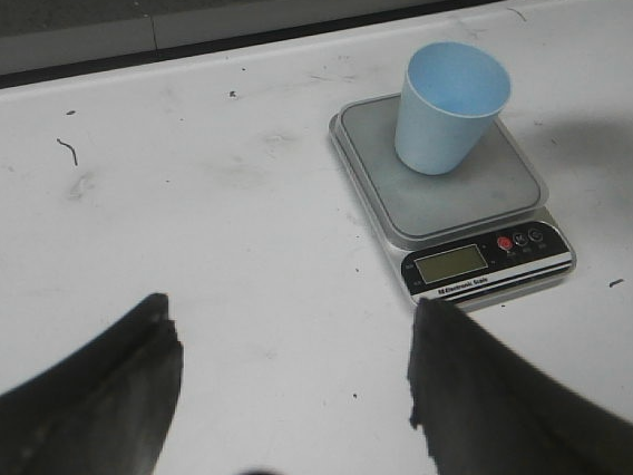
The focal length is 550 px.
- Is it the spot at (x=26, y=19) or the spot at (x=518, y=30) that's closer to the camera? Reply in plain English.
- The spot at (x=26, y=19) is the nearer one.
- What's the camera's distance to the spot at (x=99, y=93)? Reply in plain English.
- Roughly 501 mm from the viewpoint.
- The spot at (x=490, y=432) vs the spot at (x=486, y=243): is the first one farther from the camera? (yes/no)
- no
- Camera distance of the spot at (x=502, y=389)? Reply in plain English.
- Approximately 86 mm.
- At what distance from the camera does the spot at (x=95, y=287) appear? Reply in plain English.
- Around 405 mm.
- what's the real distance the spot at (x=502, y=389) to the spot at (x=490, y=432)
Reply in plain English.
- Close to 8 mm.
